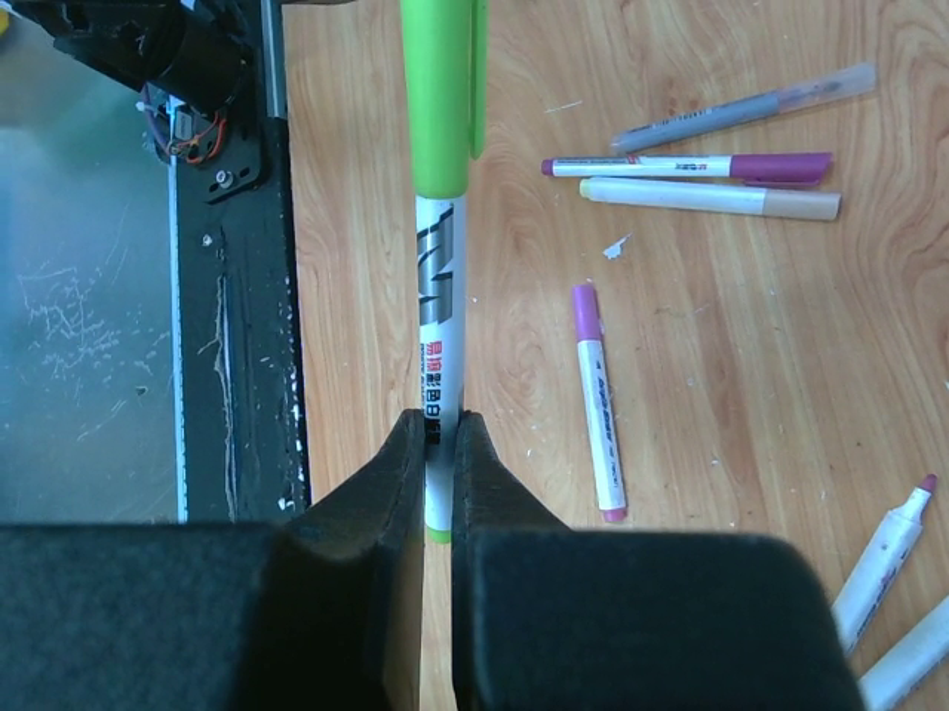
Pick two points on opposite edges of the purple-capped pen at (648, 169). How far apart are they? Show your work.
Real span ≈ 14.0 cm
Opposite edges: (541, 169), (826, 169)
Apparent span = 826 − 541 = 285 px
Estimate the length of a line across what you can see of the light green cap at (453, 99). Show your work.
Real span ≈ 1.4 cm
Opposite edges: (408, 99), (485, 99)
Apparent span = 485 − 408 = 77 px
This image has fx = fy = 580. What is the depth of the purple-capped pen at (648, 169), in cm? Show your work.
Distance = focal length × real span ÷ apparent span = 580 × 14.0 ÷ 285 = 28.5 cm
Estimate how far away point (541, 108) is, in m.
0.34
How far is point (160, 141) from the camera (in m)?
0.51
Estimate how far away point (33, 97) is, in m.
0.64
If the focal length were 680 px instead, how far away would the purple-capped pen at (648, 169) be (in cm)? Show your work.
Distance = focal length × real span ÷ apparent span = 680 × 14.0 ÷ 285 = 33.4 cm
